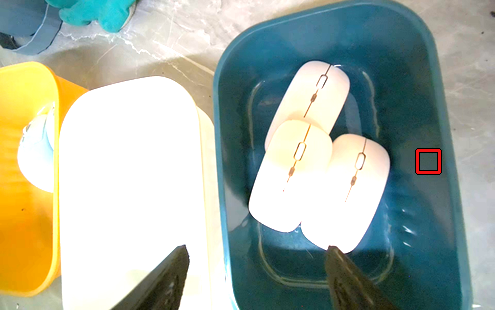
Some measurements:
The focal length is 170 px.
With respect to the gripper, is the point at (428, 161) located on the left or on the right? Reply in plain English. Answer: Right, I think.
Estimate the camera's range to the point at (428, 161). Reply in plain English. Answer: Estimated at 0.13 metres.
